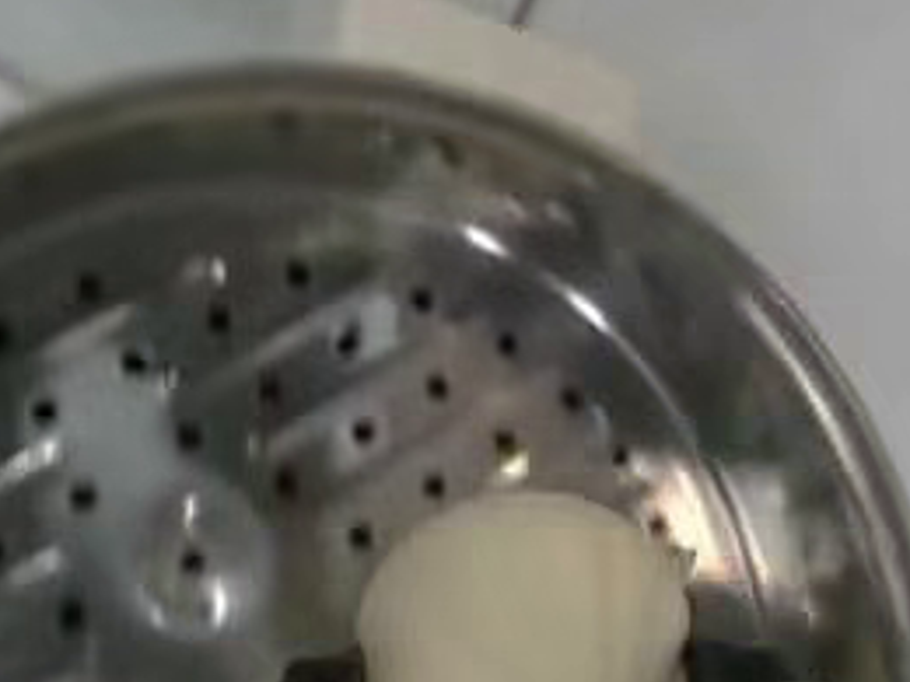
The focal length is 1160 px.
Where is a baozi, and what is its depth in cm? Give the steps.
Pixel: (526, 627)
Edge pixels: (359, 640), (688, 632)
Size in pixels = √((688 - 359)² + (640 - 632)²) = 329 px
Real size ≈ 6.6 cm
Distance from the camera = focal length × real size / size in pixels = 1160 × 6.6 / 329 = 23.3 cm
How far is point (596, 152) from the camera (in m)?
0.264
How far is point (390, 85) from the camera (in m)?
0.251
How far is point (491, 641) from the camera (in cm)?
22.6
